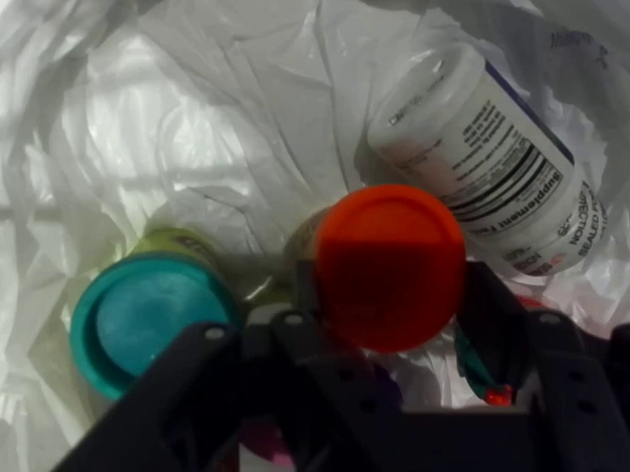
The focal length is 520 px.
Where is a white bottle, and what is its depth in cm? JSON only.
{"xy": [485, 162], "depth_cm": 16.2}
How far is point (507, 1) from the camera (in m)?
0.169
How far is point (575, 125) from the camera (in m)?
0.198
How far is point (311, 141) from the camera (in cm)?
19.4
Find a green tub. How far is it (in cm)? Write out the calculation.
Pixel: (147, 317)
Edges: (71, 350), (216, 268)
Apparent size = sqrt((216 - 71)^2 + (350 - 268)^2) = 167 px
Physical size: about 4.9 cm
Distance = focal length * physical size / apparent size = 520 * 4.9 / 167 = 15.3 cm
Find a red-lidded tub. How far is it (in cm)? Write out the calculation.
Pixel: (390, 247)
Edges: (389, 184), (389, 353)
Apparent size = 353 - 184 = 169 px
Physical size: about 5.1 cm
Distance = focal length * physical size / apparent size = 520 * 5.1 / 169 = 15.7 cm
